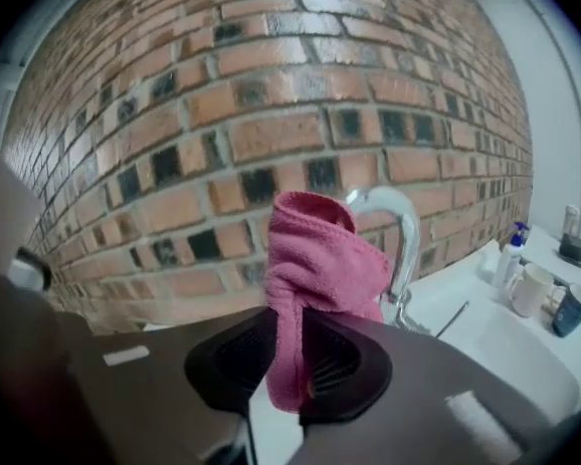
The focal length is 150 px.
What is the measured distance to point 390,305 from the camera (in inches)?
6.70

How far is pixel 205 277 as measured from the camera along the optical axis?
21.2 centimetres

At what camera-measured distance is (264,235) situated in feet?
0.65

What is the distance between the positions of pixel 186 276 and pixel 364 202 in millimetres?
261

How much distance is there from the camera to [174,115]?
0.449 ft

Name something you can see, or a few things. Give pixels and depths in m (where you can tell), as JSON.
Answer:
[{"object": "faucet", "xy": [404, 232], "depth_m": 0.129}, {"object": "spray bottle", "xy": [513, 251]}, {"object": "pink cloth", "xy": [316, 273], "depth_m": 0.085}]

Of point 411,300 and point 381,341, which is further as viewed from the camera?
point 411,300

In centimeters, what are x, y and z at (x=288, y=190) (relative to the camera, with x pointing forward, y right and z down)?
(18.2, -0.2, -5.2)

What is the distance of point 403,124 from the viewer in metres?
0.16

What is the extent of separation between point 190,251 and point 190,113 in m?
0.18

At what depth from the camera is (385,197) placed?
108 mm

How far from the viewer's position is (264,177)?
175 mm

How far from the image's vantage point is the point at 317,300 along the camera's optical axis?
87 millimetres

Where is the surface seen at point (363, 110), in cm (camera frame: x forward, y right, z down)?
(15.4, 9.3, -15.8)

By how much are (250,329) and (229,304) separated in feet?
0.65

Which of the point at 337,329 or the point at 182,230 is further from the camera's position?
the point at 182,230

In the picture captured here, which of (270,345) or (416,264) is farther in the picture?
(416,264)

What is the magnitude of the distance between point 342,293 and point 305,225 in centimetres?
4.5
